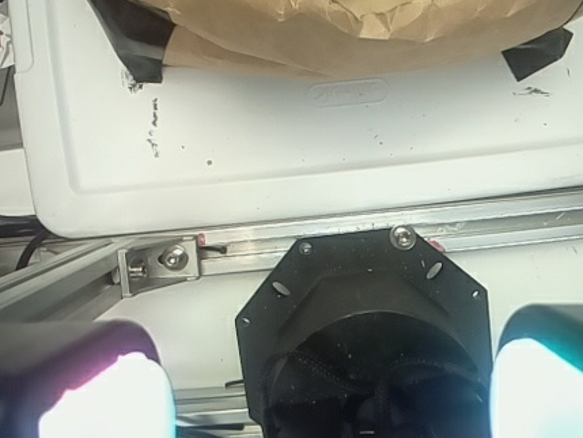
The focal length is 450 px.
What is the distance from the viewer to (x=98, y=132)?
0.939 ft

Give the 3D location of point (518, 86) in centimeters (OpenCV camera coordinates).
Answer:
(14.1, -8.2, 26.6)

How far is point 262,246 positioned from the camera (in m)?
0.29

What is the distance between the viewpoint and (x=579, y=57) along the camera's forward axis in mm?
261

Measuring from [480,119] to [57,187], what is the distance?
0.897ft

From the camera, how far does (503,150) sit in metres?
0.27

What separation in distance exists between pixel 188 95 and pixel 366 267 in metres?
0.15

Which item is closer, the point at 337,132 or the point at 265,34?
the point at 265,34

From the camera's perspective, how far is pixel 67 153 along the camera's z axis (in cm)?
28.8

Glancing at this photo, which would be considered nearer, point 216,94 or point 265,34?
point 265,34

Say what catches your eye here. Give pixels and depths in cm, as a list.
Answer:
- white tray (349,144): 27.6 cm
- aluminium rail (443,233): 28.2 cm

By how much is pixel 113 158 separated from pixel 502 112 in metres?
0.25

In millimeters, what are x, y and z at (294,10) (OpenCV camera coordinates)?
(1, -69, 143)

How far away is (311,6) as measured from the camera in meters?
0.14

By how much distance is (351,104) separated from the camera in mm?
273

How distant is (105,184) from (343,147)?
153mm

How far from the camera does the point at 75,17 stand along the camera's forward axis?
0.28 m
